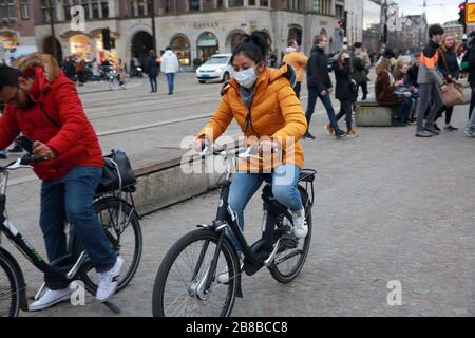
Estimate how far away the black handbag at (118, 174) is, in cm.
372.9
